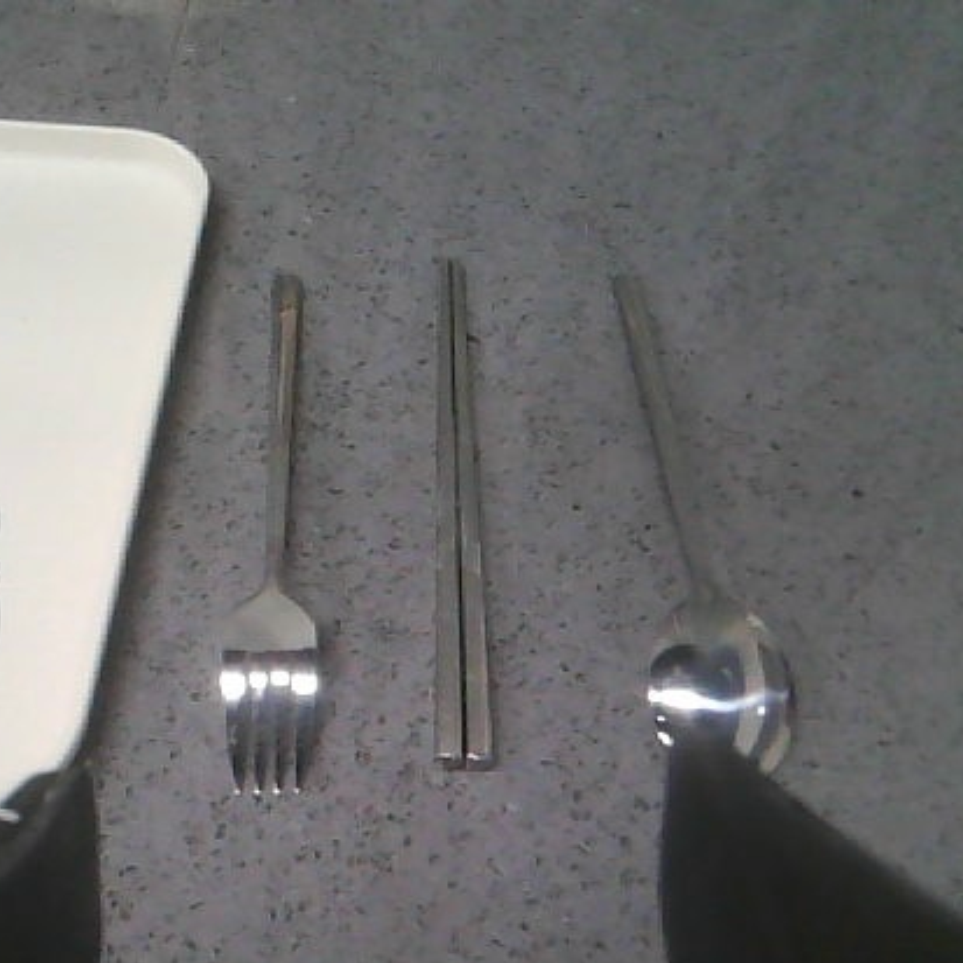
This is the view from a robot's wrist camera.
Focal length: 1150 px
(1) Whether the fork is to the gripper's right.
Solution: No.
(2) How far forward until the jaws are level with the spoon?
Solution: Roughly 16.8 cm.
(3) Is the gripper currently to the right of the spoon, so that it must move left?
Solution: No.
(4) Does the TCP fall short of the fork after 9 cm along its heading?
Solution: Yes.
